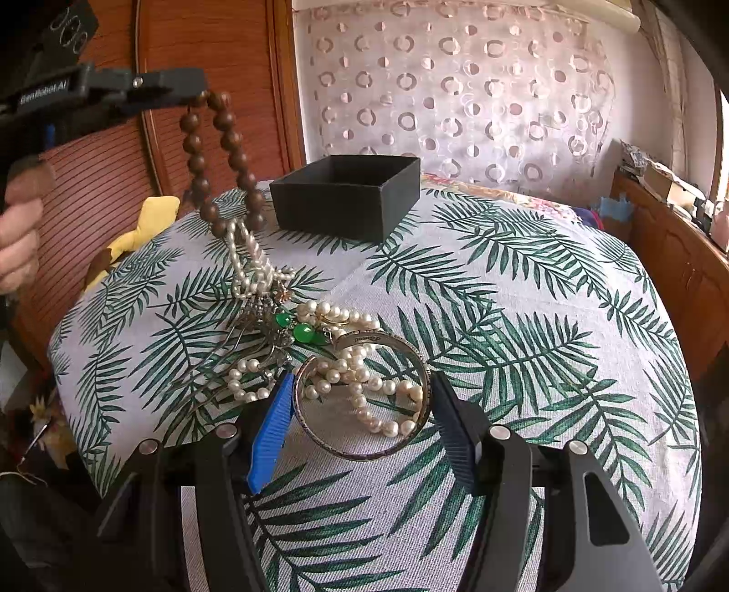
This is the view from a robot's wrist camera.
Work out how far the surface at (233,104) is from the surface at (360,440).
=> 129.0 cm
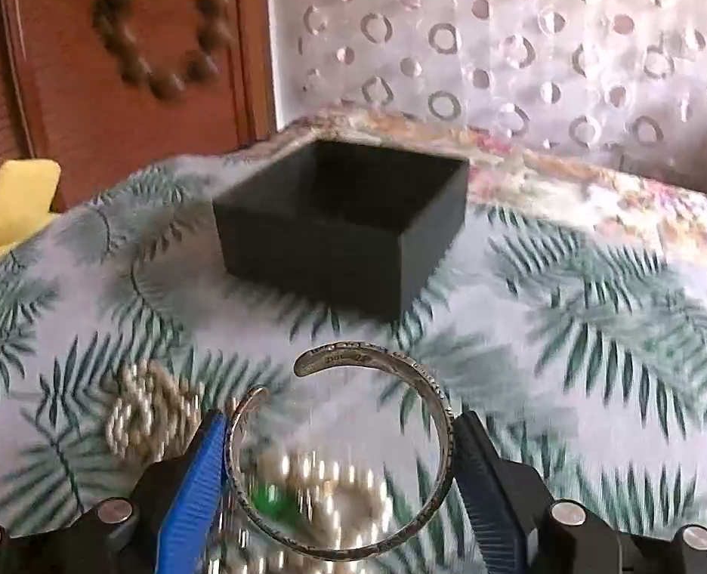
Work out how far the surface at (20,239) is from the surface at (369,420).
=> 65.5 cm
